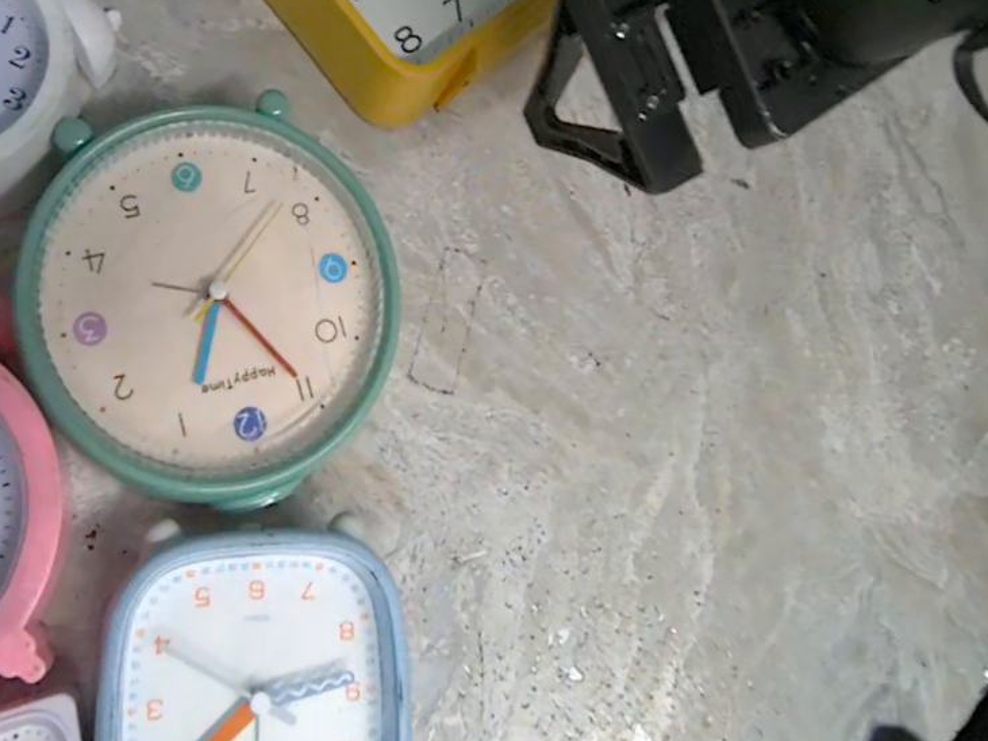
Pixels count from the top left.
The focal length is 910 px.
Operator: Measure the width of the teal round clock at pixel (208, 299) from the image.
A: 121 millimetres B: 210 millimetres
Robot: A
